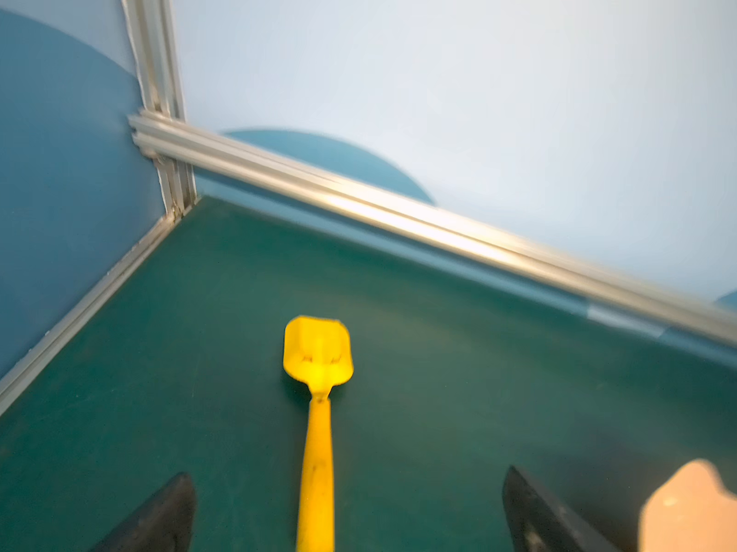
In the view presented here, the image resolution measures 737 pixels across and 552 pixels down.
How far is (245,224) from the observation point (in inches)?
15.94

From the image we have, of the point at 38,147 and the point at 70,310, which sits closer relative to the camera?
the point at 38,147

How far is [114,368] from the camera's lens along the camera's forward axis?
243 mm

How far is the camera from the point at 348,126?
0.382 meters

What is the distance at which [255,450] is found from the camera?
23.3cm

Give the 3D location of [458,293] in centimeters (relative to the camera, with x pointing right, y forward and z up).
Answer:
(12.2, 43.4, -2.4)

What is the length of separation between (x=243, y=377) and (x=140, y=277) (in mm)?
154

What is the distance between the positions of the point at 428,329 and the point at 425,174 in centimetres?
18.4

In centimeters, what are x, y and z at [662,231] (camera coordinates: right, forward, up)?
(35.7, 40.5, 5.0)

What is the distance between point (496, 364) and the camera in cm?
36.7

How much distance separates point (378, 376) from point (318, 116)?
0.954ft

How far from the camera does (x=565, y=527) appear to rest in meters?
0.066

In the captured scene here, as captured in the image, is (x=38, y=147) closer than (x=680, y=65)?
Yes

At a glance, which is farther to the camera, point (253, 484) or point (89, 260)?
point (89, 260)

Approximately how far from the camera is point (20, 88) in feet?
0.739

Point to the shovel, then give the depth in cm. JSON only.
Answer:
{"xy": [317, 351], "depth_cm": 28.0}

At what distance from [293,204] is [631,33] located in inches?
14.87

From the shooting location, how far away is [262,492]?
21.6 cm
